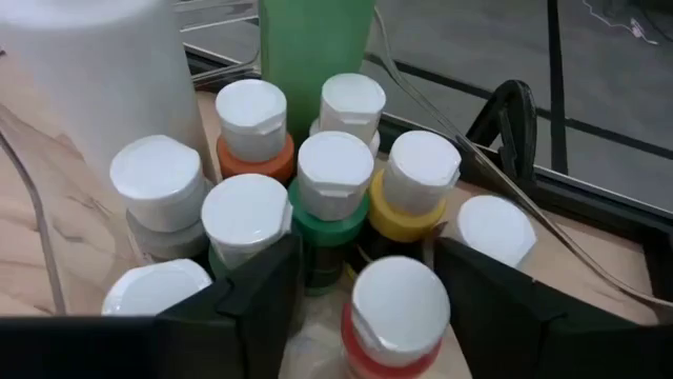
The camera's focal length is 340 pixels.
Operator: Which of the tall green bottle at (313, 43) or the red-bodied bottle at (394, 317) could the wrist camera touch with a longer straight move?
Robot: the tall green bottle
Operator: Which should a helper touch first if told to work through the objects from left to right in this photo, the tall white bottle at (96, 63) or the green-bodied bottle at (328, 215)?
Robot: the tall white bottle
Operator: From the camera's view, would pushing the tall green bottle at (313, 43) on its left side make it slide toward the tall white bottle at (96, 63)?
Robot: no
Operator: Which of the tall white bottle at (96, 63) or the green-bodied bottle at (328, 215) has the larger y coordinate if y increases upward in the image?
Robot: the tall white bottle
